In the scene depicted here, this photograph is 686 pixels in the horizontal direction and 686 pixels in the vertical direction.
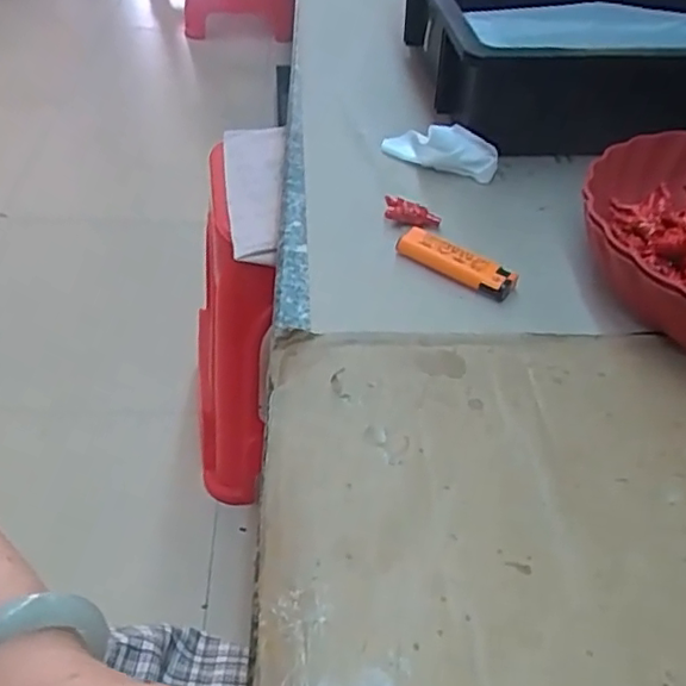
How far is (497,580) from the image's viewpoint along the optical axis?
304mm

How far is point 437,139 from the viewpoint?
1.781ft

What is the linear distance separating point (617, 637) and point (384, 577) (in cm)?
9.9

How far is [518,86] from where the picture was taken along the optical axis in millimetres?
573

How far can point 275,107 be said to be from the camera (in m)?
2.577

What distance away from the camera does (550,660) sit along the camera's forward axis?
28.2 cm

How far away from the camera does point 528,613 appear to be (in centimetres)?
29.4

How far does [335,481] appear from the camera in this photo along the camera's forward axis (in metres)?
0.336

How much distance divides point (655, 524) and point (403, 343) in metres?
0.158

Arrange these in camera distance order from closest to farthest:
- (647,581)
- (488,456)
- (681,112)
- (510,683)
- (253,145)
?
(510,683) → (647,581) → (488,456) → (681,112) → (253,145)

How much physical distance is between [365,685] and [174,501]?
106.3 centimetres

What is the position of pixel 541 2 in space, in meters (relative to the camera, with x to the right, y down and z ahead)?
(0.222, -0.381, 0.784)

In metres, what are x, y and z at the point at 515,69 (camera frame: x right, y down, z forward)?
(0.135, -0.215, 0.550)

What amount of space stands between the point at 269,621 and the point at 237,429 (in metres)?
0.844

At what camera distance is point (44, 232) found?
197.1cm

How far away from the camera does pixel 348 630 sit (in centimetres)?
28.5

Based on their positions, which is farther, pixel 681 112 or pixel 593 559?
pixel 681 112

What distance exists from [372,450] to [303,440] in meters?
0.035

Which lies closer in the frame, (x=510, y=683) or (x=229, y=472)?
(x=510, y=683)

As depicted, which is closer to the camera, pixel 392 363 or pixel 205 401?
pixel 392 363

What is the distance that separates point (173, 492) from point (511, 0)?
962mm

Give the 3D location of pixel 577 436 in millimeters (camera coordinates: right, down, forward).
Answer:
(122, 49, 365)

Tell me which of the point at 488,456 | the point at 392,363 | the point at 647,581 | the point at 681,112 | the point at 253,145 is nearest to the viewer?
the point at 647,581
